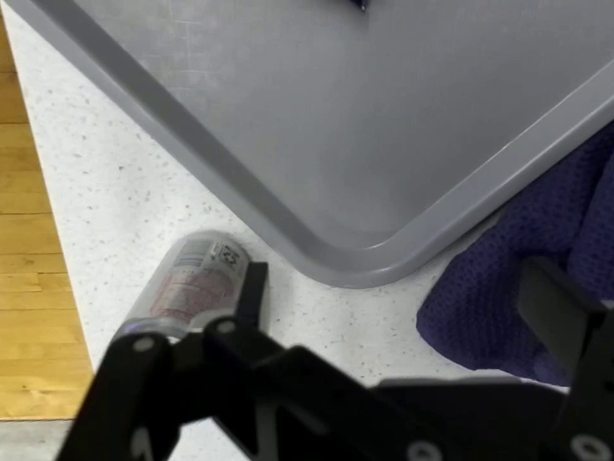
(1) Where in the image do you see the purple cloth, and how far from the camera (in centimeters)? (Use "n/a" if it's out of view.)
Solution: (488, 307), 28.8 cm
(2) Point to the silver soda can, then give the depth in centimeters. (Use "n/a" if it's out of view.)
Solution: (194, 282), 22.9 cm
